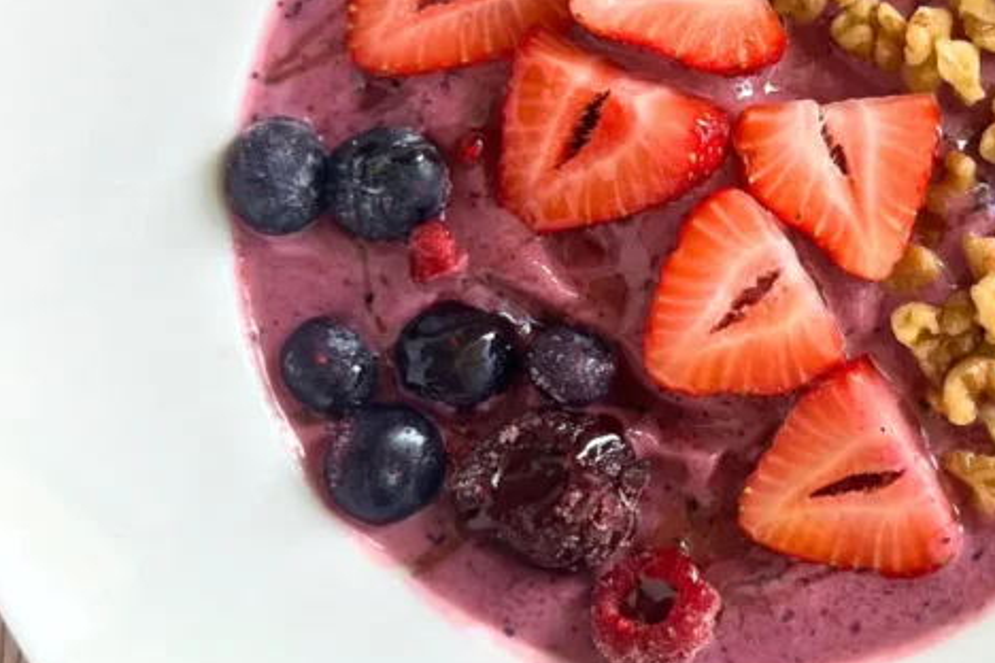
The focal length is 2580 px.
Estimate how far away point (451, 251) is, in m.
0.39
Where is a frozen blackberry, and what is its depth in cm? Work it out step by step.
Location: (551, 489)
Endpoints: (449, 489), (641, 489)
Size in the image = 641 − 449 = 192 px
Real size ≈ 2.8 cm
Depth = focal length × real size ÷ size in the image = 2580 × 2.8 ÷ 192 = 37.6 cm
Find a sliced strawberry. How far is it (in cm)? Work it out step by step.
Location: (598, 139)
Endpoints: (502, 126), (723, 154)
Size in the image = √((723 − 502)² + (154 − 126)²) = 223 px
Real size ≈ 3.4 cm
Depth = focal length × real size ÷ size in the image = 2580 × 3.4 ÷ 223 = 39.3 cm
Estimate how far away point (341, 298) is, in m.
0.40
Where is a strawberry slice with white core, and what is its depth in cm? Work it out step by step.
Location: (853, 483)
Endpoints: (787, 415), (934, 570)
Size in the image = √((934 − 787)² + (570 − 415)²) = 214 px
Real size ≈ 3.2 cm
Depth = focal length × real size ÷ size in the image = 2580 × 3.2 ÷ 214 = 38.6 cm
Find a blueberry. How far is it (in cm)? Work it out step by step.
Location: (385, 183)
Endpoints: (326, 202), (447, 168)
Size in the image = √((447 − 326)² + (202 − 168)²) = 126 px
Real size ≈ 1.9 cm
Depth = focal length × real size ÷ size in the image = 2580 × 1.9 ÷ 126 = 38.9 cm
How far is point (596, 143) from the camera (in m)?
0.39
